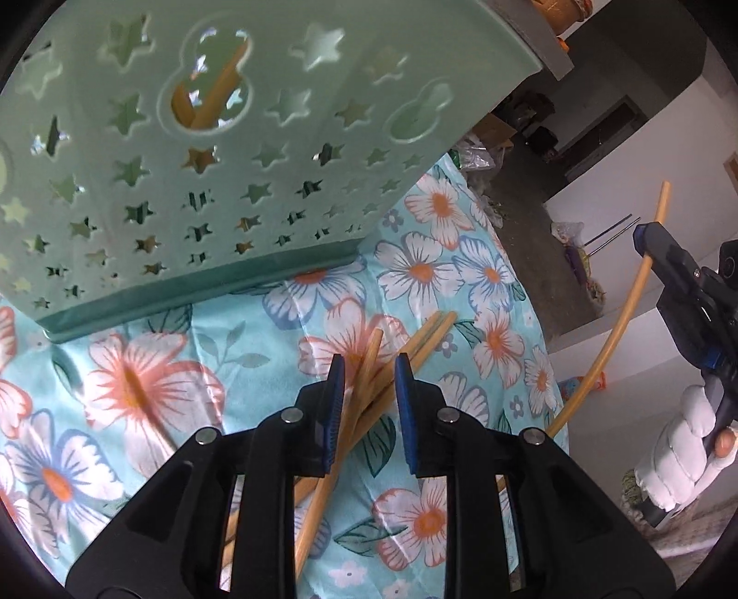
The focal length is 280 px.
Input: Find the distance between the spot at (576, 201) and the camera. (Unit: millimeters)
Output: 1953mm, roughly.
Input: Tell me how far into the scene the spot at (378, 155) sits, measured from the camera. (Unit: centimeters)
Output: Depth: 8.7cm.
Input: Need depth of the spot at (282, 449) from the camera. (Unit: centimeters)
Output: The camera is 6.3cm from the spot at (282, 449).
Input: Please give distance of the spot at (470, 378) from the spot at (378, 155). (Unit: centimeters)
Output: Around 14.6cm.
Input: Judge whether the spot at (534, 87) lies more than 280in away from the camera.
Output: No.
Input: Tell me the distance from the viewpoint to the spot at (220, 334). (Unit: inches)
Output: That's 4.2in.
